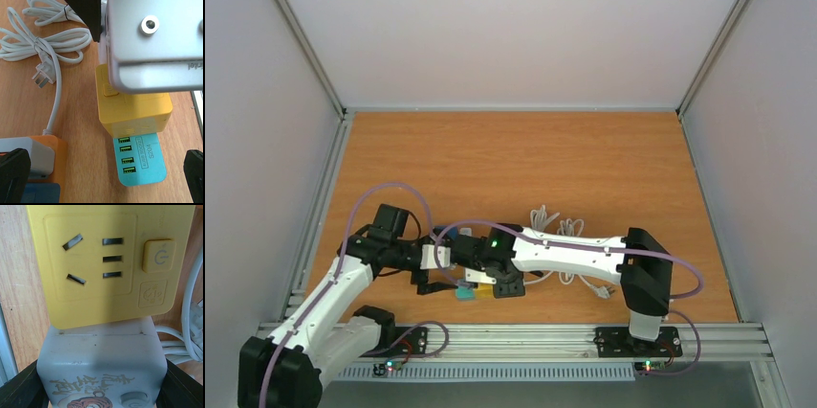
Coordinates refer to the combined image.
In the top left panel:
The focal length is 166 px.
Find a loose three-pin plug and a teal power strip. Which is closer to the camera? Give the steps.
Loose three-pin plug: at (40, 78), depth ≈ 25.5 cm
Teal power strip: at (145, 162), depth ≈ 16.8 cm
Depths: 16.8 < 25.5
Closer: teal power strip
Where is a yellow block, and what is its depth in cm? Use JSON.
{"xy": [135, 112], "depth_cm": 13.2}
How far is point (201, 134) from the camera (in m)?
0.204
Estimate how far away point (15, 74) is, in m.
0.284
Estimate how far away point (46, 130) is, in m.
0.214
